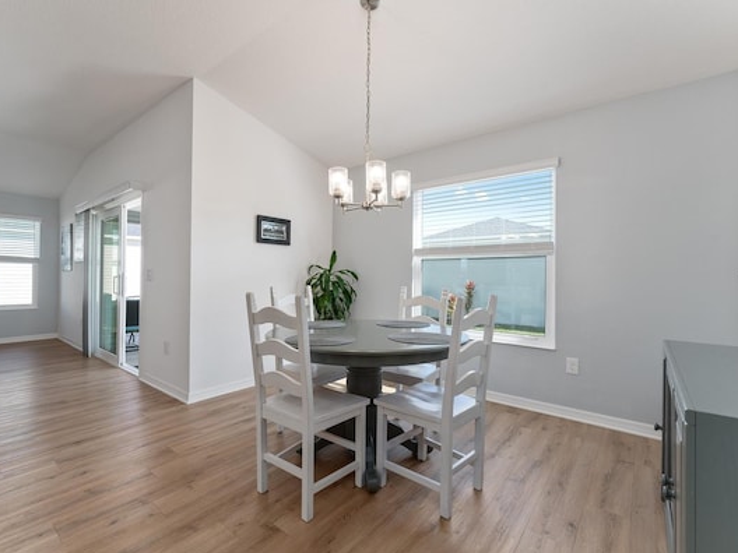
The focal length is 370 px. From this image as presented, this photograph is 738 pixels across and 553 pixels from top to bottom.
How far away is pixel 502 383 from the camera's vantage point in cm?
336

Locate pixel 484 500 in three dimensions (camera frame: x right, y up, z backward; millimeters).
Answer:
(566, -1119, -1890)

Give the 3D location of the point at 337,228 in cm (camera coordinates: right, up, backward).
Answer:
(-41, 60, -458)

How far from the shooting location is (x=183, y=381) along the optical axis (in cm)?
315

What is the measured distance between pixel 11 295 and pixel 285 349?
656cm

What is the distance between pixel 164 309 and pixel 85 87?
7.09 ft

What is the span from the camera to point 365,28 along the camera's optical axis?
99.4 inches

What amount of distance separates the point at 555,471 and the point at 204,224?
10.4ft

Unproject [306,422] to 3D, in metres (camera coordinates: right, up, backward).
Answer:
(-0.29, -0.67, -1.68)

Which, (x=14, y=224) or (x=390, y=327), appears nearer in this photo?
(x=390, y=327)

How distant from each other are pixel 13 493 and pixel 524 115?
417 cm

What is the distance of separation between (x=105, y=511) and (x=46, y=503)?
0.33 meters

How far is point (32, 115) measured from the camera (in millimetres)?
3620

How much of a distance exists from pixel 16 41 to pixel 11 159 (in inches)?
120

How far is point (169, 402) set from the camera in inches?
122

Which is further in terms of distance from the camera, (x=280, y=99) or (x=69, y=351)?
(x=69, y=351)

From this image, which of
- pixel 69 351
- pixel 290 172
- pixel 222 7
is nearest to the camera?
pixel 222 7

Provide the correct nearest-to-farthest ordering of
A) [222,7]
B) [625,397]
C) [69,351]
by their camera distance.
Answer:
[222,7] → [625,397] → [69,351]

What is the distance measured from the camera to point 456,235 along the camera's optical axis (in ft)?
12.1

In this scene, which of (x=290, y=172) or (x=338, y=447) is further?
(x=290, y=172)

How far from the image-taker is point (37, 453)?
214cm

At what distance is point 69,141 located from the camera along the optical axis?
432cm

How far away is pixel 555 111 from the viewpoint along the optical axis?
10.0 ft
